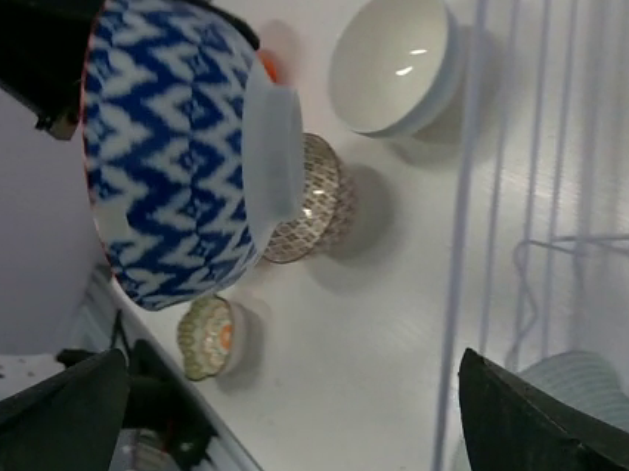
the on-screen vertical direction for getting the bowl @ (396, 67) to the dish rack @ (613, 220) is down
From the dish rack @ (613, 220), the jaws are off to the left as seen in the photo.
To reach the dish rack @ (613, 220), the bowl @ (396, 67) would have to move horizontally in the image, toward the right.
